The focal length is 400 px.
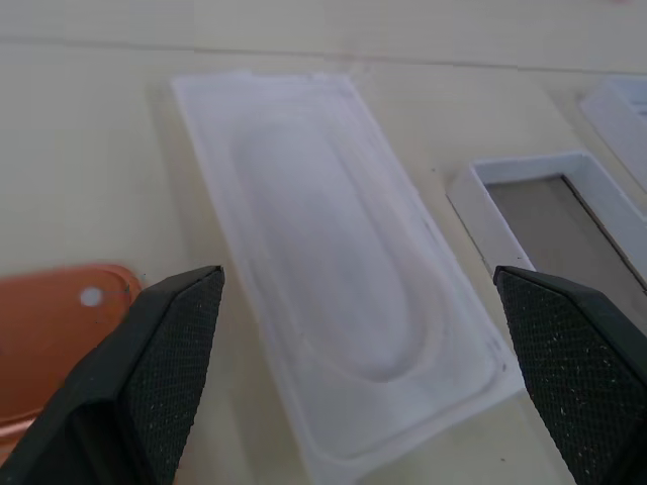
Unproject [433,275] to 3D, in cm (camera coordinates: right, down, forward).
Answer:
(4.8, 1.4, 17.4)

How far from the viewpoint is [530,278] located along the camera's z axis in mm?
89

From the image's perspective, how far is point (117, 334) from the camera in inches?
2.58

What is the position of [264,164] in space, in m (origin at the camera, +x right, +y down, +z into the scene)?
(-0.027, -0.037, 0.183)

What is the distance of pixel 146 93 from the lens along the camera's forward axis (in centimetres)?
18.6

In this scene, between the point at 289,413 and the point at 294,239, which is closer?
the point at 289,413

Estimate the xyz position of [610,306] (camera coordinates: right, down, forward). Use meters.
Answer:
(0.052, 0.011, 0.072)

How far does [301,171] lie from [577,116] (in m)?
0.227

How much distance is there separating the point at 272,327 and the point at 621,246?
205 mm

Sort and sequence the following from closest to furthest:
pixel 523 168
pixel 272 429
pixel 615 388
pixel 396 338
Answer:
pixel 615 388, pixel 272 429, pixel 396 338, pixel 523 168

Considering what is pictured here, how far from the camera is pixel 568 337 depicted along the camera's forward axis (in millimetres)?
73

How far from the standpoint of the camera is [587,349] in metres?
0.067

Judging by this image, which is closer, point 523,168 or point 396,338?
point 396,338

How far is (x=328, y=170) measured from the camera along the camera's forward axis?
192 millimetres

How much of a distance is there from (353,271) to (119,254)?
8.9 centimetres

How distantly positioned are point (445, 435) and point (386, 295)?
0.055m

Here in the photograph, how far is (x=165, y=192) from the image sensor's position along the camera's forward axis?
16.0 cm

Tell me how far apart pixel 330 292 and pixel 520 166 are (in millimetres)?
135

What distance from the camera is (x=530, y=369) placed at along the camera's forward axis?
0.086m

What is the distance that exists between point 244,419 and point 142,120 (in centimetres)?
13.4

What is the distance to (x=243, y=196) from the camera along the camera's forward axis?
169 mm

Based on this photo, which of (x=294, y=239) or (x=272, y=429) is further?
(x=294, y=239)

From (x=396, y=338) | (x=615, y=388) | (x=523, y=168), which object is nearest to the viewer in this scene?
(x=615, y=388)
